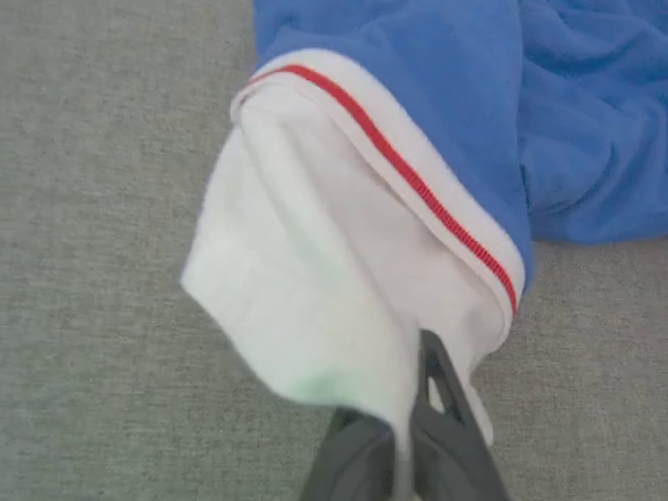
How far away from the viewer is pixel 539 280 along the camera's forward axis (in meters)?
0.18

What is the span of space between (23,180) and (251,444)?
9.8 centimetres

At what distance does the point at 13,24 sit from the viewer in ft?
0.62

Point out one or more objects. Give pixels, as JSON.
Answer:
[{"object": "white sleeve", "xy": [320, 262]}]

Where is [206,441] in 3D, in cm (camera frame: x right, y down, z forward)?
(-3.2, 4.9, 13.8)

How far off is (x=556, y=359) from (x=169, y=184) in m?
0.14

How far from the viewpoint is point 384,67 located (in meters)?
0.14

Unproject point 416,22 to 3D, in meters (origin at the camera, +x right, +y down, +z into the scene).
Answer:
(0.024, -0.065, 0.150)

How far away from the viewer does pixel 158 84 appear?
0.19m

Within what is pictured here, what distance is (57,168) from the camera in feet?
0.54

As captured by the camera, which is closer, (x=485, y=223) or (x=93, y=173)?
(x=485, y=223)

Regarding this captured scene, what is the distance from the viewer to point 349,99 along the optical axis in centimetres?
13.3

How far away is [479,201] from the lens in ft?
0.45

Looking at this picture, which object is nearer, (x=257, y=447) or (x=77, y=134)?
(x=257, y=447)

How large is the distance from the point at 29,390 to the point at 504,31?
16.0cm

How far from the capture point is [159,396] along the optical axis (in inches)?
5.56

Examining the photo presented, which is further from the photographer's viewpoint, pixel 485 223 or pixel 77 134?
pixel 77 134

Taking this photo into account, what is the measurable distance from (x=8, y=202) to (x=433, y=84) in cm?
12.1
